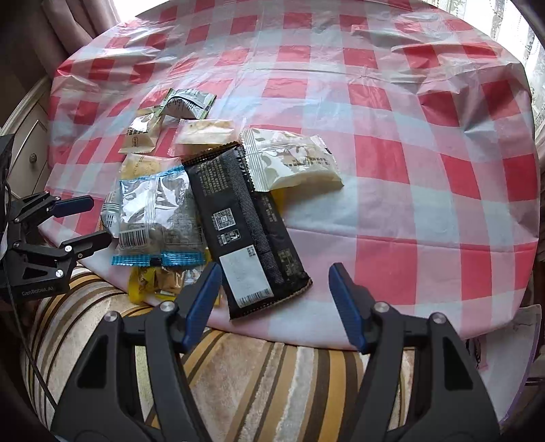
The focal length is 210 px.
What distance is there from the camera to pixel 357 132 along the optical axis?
0.20 meters

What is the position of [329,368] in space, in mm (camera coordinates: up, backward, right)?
(-98, -102, 34)

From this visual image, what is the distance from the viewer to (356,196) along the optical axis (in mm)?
171

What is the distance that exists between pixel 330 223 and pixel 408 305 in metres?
0.10

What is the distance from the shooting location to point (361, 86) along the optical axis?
0.24 m

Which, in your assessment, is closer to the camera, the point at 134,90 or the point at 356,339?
the point at 356,339

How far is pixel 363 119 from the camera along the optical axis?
21.0 cm

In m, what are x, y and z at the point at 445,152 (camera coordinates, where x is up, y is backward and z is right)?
(0.072, -0.183, 0.205)

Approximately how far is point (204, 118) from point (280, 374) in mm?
268

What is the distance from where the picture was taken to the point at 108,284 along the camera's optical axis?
0.502 feet

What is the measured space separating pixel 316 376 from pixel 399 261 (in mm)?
106

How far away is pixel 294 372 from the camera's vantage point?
9.7cm

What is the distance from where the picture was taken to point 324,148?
19.0 centimetres

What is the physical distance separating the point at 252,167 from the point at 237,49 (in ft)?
1.04

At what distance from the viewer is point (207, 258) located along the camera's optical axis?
15.7 cm

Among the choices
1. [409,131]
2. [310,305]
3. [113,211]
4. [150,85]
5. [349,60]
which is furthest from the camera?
[150,85]

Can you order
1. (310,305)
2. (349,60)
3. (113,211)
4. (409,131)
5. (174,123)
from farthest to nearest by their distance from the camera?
1. (349,60)
2. (174,123)
3. (409,131)
4. (113,211)
5. (310,305)

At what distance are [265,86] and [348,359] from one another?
0.31m

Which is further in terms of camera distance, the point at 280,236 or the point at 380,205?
the point at 380,205

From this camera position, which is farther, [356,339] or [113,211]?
[113,211]

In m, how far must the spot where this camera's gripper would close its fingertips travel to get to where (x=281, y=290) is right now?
0.02

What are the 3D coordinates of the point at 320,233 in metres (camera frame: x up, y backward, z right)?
(-0.017, -0.161, 0.035)

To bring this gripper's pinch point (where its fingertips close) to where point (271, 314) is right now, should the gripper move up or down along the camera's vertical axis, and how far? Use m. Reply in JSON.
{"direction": "down", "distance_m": 0.037}

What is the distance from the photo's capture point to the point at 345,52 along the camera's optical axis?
26.4 cm

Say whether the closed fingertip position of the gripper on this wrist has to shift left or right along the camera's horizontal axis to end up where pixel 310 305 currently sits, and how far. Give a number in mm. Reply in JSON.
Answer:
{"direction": "right", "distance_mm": 24}

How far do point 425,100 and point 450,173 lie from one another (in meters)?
0.13

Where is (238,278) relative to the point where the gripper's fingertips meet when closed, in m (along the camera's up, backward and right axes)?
(-0.008, -0.005, -0.026)
